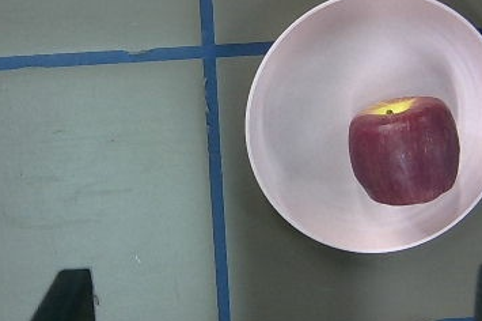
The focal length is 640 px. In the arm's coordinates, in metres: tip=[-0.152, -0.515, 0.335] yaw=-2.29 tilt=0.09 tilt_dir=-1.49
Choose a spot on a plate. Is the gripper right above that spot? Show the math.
Plate: at (295, 158)
Going straight down, the gripper lands at: (237, 115)
Offset right in the image ≈ 0.044 m
Offset up in the image ≈ -0.033 m
Image right, in the arm's axes = (cos(yaw), sin(yaw)) = (cos(-2.29), sin(-2.29)) = (-0.659, -0.752)
Image up, in the arm's axes = (-sin(yaw), cos(yaw)) = (0.752, -0.659)
Move = offset right · image right + offset up · image up = 0.044 · (-0.659, -0.752) + (-0.033) · (0.752, -0.659) = (-0.054, -0.011) m
New position = tip + move = (-0.152, -0.515) + (-0.054, -0.011) = (-0.206, -0.526) m
Distance to move = √((-0.054)² + (-0.011)²) = 0.055 m
Lined up (within 0.02 m)? 0.055 ≥ 0.02, so no
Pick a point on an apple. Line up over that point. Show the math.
Apple: at (403, 150)
Going straight down, the gripper lands at: (237, 115)
Offset right in the image ≈ 0.107 m
Offset up in the image ≈ -0.016 m
Image right, in the arm's axes = (cos(yaw), sin(yaw)) = (cos(-2.29), sin(-2.29)) = (-0.659, -0.752)
Image up, in the arm's axes = (-sin(yaw), cos(yaw)) = (0.752, -0.659)
Move = offset right · image right + offset up · image up = 0.107 · (-0.659, -0.752) + (-0.016) · (0.752, -0.659) = (-0.083, -0.070) m
New position = tip + move = (-0.152, -0.515) + (-0.083, -0.070) = (-0.235, -0.585) m
Distance to move = √((-0.083)² + (-0.070)²) = 0.109 m
Lined up to begin with (within 0.02 m)? 0.109 ≥ 0.02, so no
